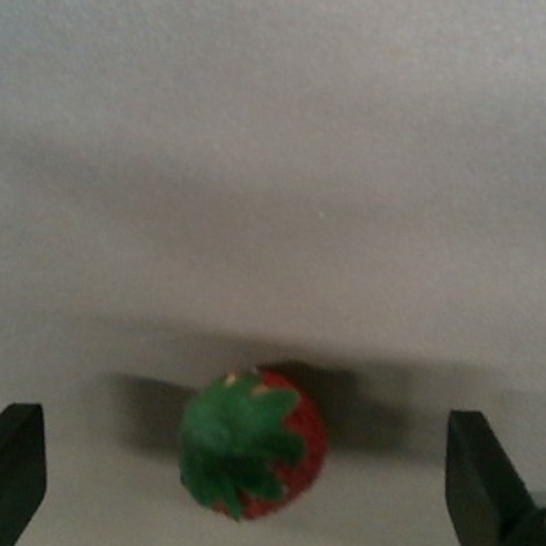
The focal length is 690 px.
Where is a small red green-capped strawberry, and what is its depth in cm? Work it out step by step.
Position in the image: (251, 437)
Opposite edges: (182, 477), (316, 410)
Apparent size = √((316 − 182)² + (477 − 410)²) = 150 px
Actual size ≈ 3.1 cm
Distance = focal length × actual size ÷ apparent size = 690 × 3.1 ÷ 150 = 14.3 cm
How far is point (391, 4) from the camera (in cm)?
13.9
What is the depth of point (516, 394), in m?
0.157
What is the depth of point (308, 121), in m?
0.146
